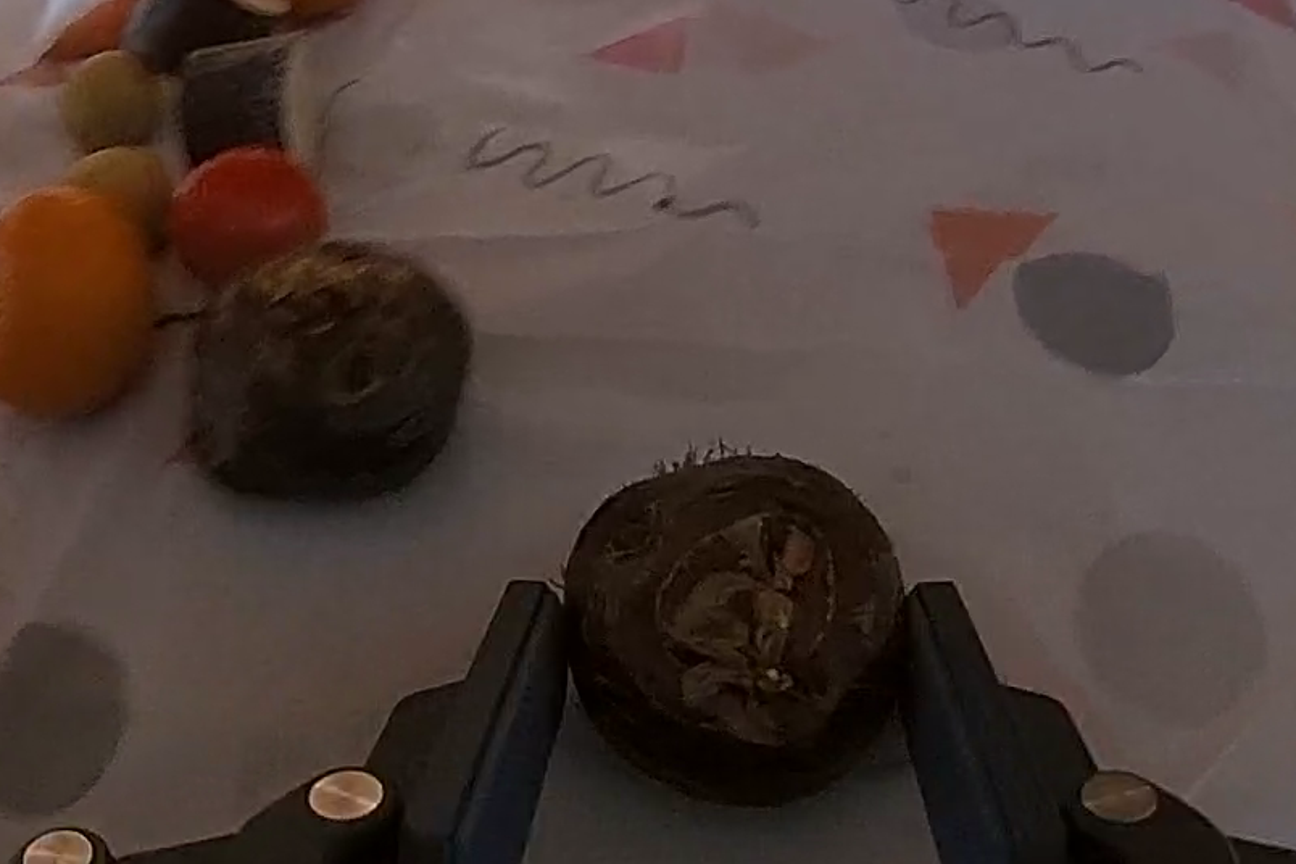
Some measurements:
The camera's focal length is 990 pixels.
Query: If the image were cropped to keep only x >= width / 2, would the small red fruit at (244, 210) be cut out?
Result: Yes.
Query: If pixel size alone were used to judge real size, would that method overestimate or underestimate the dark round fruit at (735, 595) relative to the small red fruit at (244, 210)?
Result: Overestimate.
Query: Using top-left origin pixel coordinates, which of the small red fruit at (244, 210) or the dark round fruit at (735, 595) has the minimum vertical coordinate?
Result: The small red fruit.
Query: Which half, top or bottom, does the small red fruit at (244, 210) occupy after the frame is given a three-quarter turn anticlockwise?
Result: Top.
